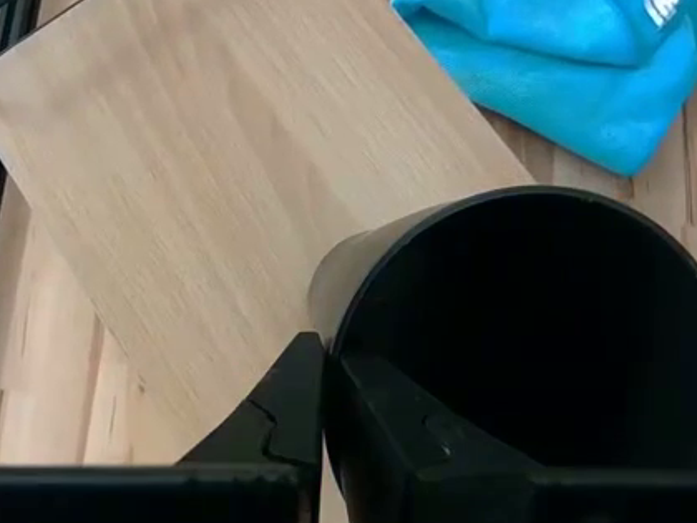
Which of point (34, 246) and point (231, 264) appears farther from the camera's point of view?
point (34, 246)

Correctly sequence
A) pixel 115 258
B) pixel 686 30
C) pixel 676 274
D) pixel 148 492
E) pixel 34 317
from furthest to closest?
pixel 686 30
pixel 34 317
pixel 115 258
pixel 676 274
pixel 148 492

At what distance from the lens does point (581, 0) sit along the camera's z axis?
413 millimetres

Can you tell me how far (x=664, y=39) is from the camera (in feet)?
1.348

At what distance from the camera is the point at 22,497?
3.2cm

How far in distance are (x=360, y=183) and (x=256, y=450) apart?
19.3cm

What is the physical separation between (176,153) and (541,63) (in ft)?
0.957

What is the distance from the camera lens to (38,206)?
0.761 feet

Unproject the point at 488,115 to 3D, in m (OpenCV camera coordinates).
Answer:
(0.103, -0.109, 0.415)

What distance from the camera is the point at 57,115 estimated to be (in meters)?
0.240

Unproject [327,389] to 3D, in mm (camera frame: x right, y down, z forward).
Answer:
(-4, 21, 90)

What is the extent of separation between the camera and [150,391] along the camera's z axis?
0.729ft

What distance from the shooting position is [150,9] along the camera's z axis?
0.252m

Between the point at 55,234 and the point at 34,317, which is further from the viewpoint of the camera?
the point at 34,317

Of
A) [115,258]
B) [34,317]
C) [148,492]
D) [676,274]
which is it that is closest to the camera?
[148,492]

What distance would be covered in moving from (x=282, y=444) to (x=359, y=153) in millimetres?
198

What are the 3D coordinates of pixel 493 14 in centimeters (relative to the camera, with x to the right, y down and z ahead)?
(10.5, -18.1, 40.7)

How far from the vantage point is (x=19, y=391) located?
0.358 m

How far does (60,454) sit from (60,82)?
255 mm

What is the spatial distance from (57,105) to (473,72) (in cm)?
28.9

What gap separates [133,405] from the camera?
1.191 ft

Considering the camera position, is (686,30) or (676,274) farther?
(686,30)

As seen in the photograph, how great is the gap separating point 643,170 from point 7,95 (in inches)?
16.22
